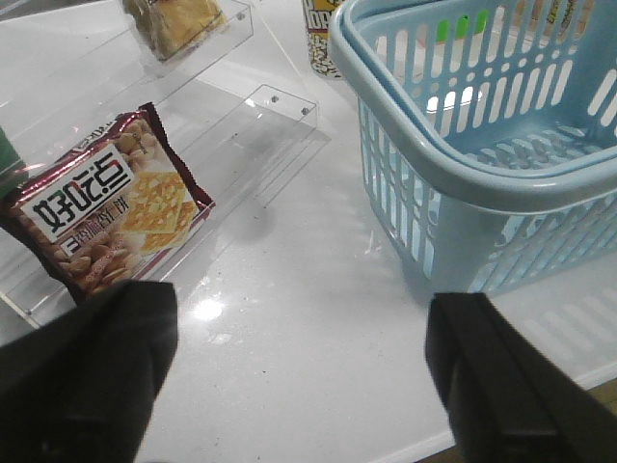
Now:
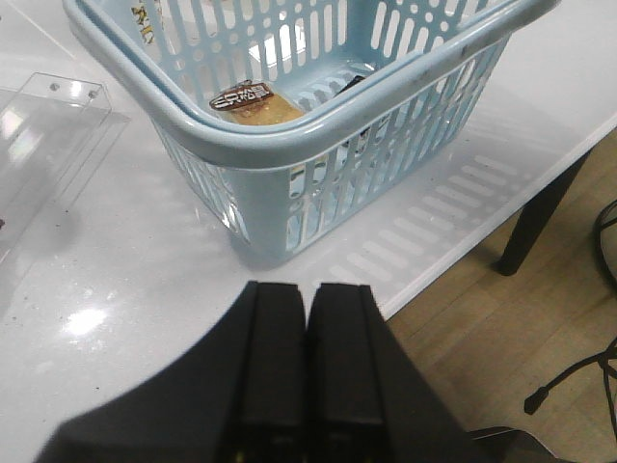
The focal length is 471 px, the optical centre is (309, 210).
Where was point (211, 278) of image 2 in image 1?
[380, 302]
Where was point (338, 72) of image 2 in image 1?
[543, 131]
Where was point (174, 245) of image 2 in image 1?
[350, 261]
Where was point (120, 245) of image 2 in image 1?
[303, 249]
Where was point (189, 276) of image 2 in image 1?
[360, 294]
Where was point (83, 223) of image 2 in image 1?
[276, 221]
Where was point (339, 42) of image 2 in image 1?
[552, 102]
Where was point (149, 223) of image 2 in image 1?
[332, 235]
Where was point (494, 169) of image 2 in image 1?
out of view
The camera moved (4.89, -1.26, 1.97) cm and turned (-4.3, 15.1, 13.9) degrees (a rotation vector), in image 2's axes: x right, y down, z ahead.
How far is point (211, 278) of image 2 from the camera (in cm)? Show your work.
Same point in image 1: (380, 302)
Lens distortion: small
With the camera's turn undone = (380, 302) rotated by (4.3, -15.1, -13.9) degrees = (272, 261)
Shift in x = 272 - 211 = 61 px
Pixels from centre = 272 - 309 = -37 px
Depth = (focal length * move right - pixels from centre * move ahead) / shift = (471 * 4.89 - (-37) * 1.97) / 61 = (2303.19 - (-72.89)) / 61 = 2376.08 / 61 = 39.0 cm
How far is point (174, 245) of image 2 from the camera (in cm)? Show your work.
Same point in image 1: (350, 261)
Lens distortion: small
With the camera's turn undone = (350, 261) rotated by (4.3, -15.1, -13.9) degrees = (233, 230)
Shift in x = 233 - 174 = 59 px
Pixels from centre = 233 - 309 = -76 px
Depth = (focal length * move right - pixels from centre * move ahead) / shift = (471 * 4.89 - (-76) * 1.97) / 59 = (2303.19 - (-149.72)) / 59 = 2452.91 / 59 = 41.6 cm
